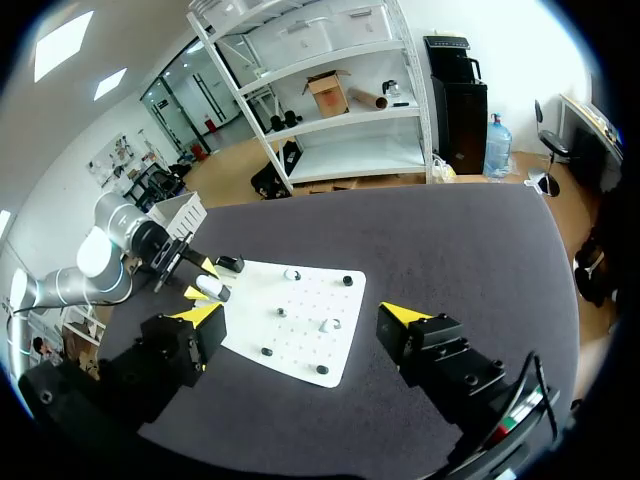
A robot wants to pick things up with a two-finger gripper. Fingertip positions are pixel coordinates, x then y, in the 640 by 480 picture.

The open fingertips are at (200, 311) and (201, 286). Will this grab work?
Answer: No

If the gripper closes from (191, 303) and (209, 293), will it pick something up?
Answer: Yes

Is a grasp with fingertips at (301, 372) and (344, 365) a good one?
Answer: No

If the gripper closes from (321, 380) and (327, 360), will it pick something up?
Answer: Yes

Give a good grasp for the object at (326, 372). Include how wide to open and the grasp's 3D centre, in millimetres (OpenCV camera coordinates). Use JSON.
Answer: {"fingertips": [[317, 381], [327, 357]], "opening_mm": 33, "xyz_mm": [18, 162, 212]}

